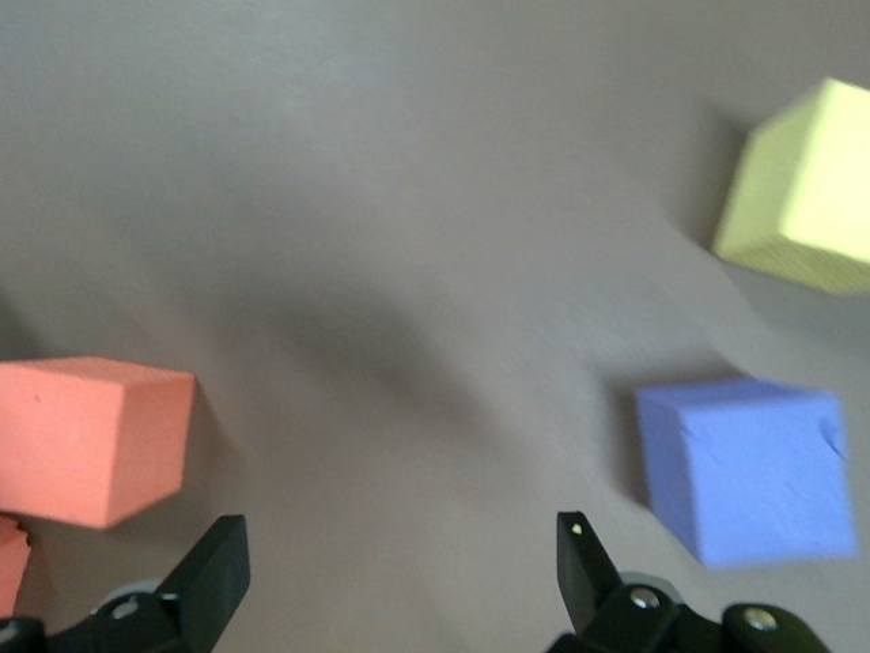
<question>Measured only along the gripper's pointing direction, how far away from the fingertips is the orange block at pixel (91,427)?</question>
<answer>5.5 centimeters.</answer>
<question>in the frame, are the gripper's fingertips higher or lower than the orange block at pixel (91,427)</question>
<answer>Lower.</answer>
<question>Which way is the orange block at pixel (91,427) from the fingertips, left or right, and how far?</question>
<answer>Left: 13.2 centimeters.</answer>
